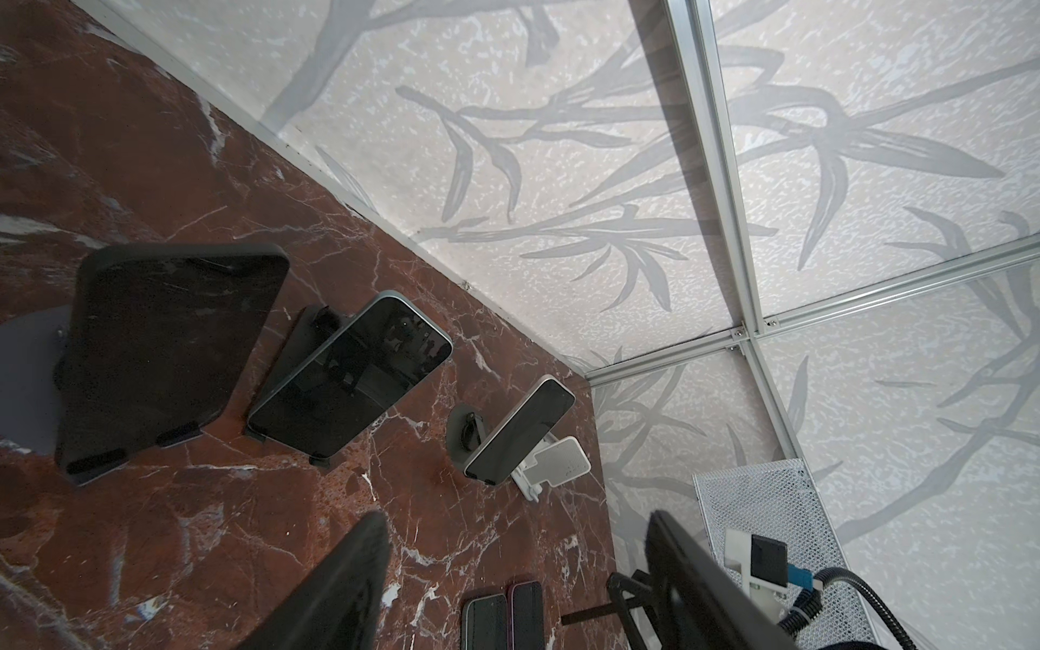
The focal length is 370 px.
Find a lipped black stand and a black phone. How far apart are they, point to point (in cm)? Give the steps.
Lipped black stand: at (319, 321), depth ≈ 34.5 cm
Black phone: at (388, 348), depth ≈ 26.3 cm
Offset in the image plane ≈ 9.6 cm
Depth offset = 34.5 − 26.3 = 8.2 cm
Total distance = √(offset in the image plane² + depth offset²) = √(9.6² + 8.2²) = 12.6 cm
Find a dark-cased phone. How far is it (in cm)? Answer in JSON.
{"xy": [485, 628], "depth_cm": 39.9}
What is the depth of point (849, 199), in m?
0.53
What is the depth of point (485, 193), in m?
0.49
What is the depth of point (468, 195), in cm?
48.7
